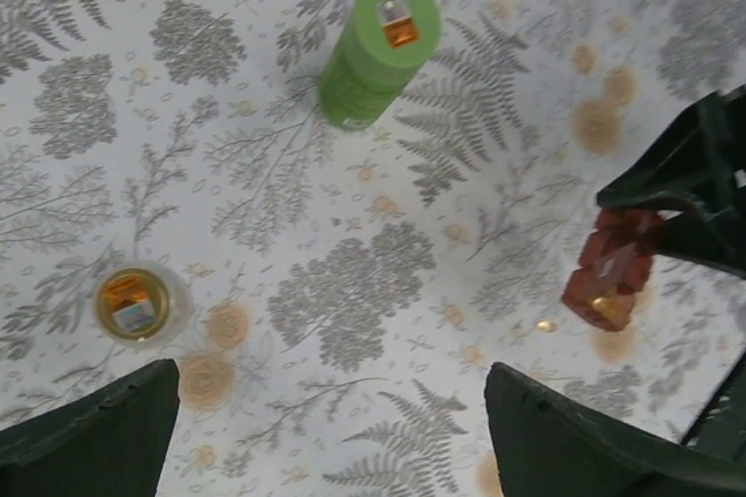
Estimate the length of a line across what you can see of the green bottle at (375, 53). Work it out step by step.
Real span: about 4.6 cm
Edges: (340, 37), (417, 72)
Span in the image = sqrt((417 - 340)^2 + (72 - 37)^2) = 85 px
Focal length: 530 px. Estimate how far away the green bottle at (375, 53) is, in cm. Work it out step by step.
Distance = focal length * real span / span in the image = 530 * 4.6 / 85 = 28.7 cm
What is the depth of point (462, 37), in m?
0.400
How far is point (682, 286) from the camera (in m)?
0.443
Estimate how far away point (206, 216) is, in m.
0.360
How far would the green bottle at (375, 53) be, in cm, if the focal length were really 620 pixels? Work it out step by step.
Distance = focal length * real span / span in the image = 620 * 4.6 / 85 = 33.6 cm
